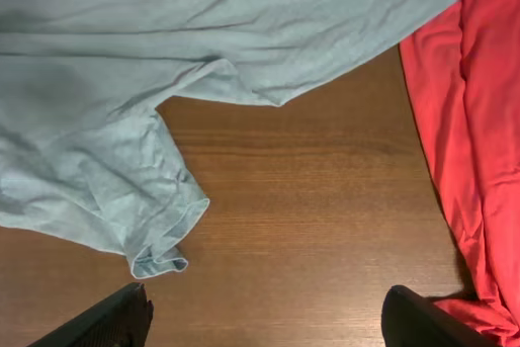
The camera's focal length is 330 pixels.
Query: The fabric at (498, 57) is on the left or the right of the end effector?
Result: Right
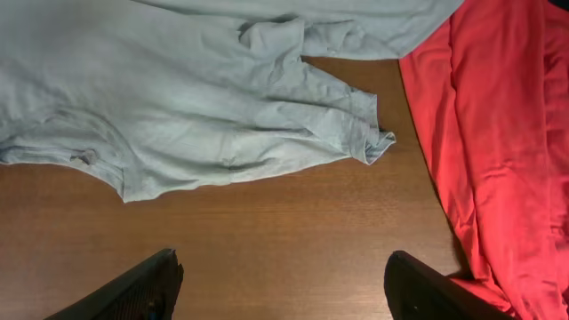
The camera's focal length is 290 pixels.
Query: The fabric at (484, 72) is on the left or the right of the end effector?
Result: Right
